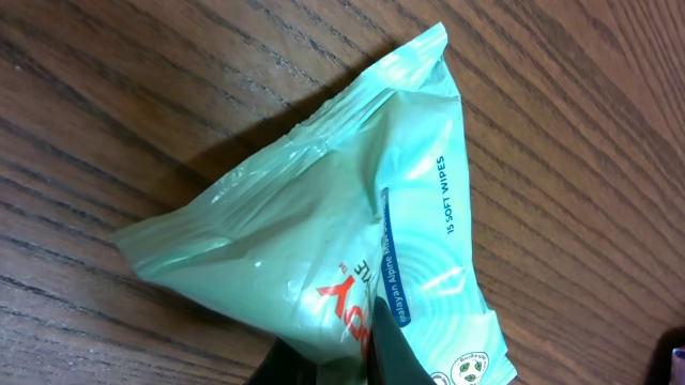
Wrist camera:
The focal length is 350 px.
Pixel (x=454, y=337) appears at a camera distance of 4.8in.
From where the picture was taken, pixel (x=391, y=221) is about 4.0in away.
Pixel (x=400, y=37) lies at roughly 3.9in from the camera.
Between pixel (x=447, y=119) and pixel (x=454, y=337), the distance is 3.0in.
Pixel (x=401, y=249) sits 4.1in from the camera.
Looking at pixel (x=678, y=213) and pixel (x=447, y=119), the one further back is pixel (x=678, y=213).
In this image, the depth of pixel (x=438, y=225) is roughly 4.3in.
